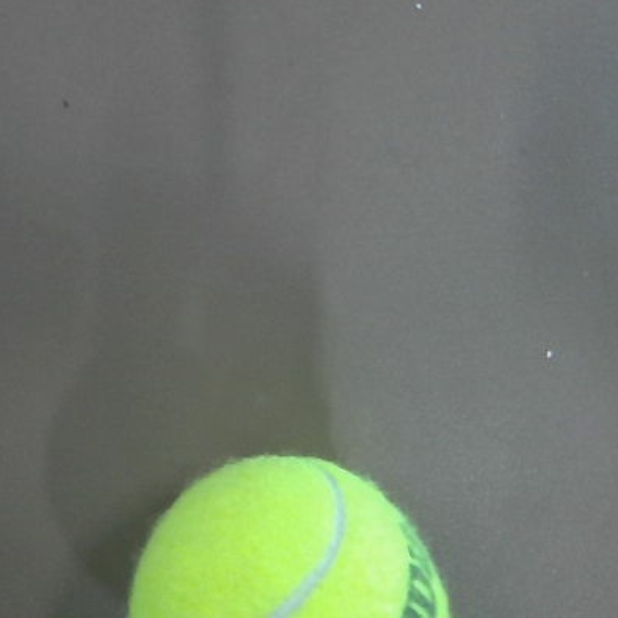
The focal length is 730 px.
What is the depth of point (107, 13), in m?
0.17
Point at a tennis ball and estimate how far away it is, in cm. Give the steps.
Location: (275, 535)
Edge pixels: (151, 537), (418, 537)
Size in pixels = 418 - 151 = 267 px
Real size ≈ 5.9 cm
Distance from the camera = focal length * real size / size in pixels = 730 * 5.9 / 267 = 16.1 cm
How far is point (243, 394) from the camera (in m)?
0.19
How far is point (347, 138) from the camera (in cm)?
18.2
